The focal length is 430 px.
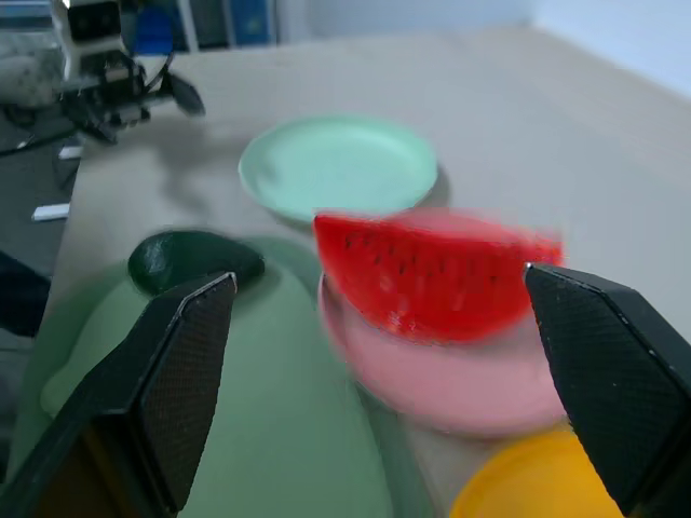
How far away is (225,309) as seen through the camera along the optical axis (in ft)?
0.301

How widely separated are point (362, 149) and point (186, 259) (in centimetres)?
24.8

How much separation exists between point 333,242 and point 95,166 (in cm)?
32.5

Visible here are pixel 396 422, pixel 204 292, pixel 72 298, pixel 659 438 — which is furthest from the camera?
pixel 72 298

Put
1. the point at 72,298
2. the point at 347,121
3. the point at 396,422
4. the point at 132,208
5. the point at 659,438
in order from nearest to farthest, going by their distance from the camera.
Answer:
the point at 659,438 < the point at 396,422 < the point at 72,298 < the point at 132,208 < the point at 347,121

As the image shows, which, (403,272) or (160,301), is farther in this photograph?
(403,272)

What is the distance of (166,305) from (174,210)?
34.5 cm

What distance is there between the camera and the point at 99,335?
288 millimetres

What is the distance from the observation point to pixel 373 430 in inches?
9.58

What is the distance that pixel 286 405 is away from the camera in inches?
9.99

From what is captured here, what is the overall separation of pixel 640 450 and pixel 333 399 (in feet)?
0.680

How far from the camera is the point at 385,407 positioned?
0.831 ft

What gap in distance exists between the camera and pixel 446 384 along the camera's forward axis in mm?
260

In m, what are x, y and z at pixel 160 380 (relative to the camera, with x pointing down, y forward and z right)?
(0.018, 0.061, -0.026)

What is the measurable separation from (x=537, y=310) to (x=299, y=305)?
0.741ft

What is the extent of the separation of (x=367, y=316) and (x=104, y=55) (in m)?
0.335

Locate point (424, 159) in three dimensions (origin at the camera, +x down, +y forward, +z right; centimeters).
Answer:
(-9.9, 42.6, 8.5)

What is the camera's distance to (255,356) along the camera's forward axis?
0.278m

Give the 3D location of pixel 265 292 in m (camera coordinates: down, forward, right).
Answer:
(0.026, 0.316, -0.055)

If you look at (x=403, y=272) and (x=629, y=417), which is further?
(x=403, y=272)

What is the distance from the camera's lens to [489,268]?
9.90 inches

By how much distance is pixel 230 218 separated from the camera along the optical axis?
15.11 inches

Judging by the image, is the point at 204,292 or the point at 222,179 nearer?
the point at 204,292
